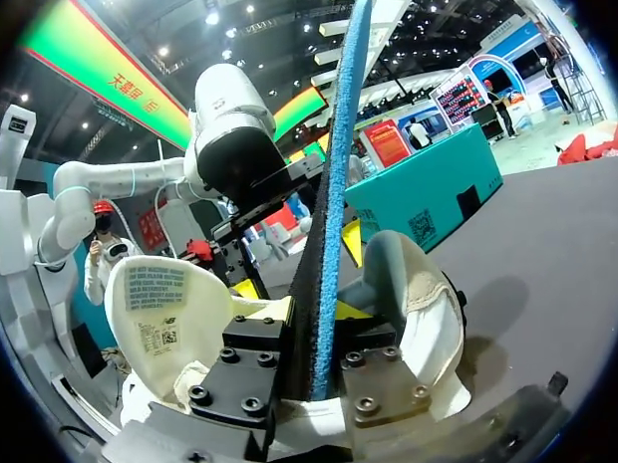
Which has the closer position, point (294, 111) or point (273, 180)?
point (273, 180)

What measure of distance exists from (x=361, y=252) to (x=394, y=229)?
15.3 centimetres

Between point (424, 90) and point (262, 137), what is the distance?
33.001ft

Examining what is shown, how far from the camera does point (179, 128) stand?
5015 millimetres

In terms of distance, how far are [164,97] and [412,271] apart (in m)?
6.38

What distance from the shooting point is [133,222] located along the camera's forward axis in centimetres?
506.5

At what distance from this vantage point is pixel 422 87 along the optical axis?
21.469 feet

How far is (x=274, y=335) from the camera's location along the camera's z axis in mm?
74

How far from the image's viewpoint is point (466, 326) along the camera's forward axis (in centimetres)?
12.9

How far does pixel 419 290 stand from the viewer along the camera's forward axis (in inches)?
3.61

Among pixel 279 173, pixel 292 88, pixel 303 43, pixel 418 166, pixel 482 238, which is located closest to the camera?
pixel 279 173

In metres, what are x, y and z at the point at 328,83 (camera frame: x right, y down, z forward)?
(0.768, -5.722, 6.700)

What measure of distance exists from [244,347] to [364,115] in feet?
29.98

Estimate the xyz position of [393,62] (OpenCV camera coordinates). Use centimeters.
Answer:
(342.0, -673.2, 594.1)

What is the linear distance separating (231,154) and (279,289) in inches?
16.84

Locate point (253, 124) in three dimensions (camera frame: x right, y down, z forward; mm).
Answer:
(-43, -82, 144)

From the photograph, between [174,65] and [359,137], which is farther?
[359,137]

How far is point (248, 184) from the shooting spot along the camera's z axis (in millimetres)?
187

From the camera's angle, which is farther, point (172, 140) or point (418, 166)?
point (172, 140)

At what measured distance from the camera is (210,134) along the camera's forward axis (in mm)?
137

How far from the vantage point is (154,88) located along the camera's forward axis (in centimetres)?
330.4

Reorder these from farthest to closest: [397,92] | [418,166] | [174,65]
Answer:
[397,92]
[174,65]
[418,166]

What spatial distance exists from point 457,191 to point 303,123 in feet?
28.17
